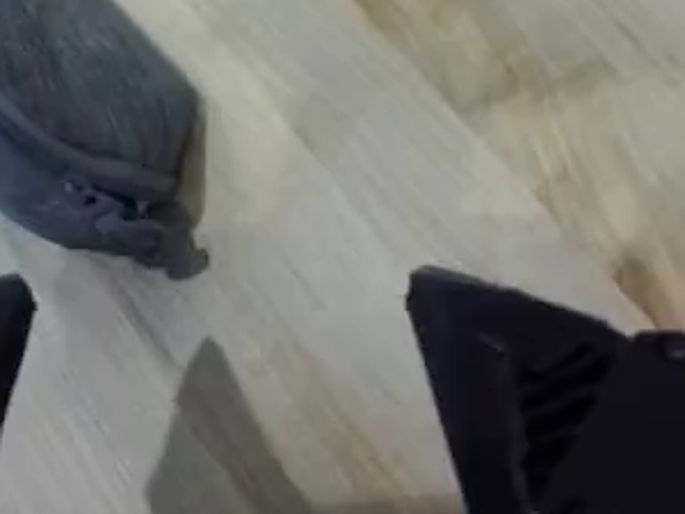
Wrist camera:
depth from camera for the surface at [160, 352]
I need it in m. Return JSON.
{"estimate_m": 0.296}
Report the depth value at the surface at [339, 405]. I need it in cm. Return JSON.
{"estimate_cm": 28.2}
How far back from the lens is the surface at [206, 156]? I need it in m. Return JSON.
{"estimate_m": 0.303}
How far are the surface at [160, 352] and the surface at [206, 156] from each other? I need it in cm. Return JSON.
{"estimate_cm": 7.4}
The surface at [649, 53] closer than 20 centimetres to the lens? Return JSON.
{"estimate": false}
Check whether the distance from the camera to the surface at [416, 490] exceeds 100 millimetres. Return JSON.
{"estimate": true}
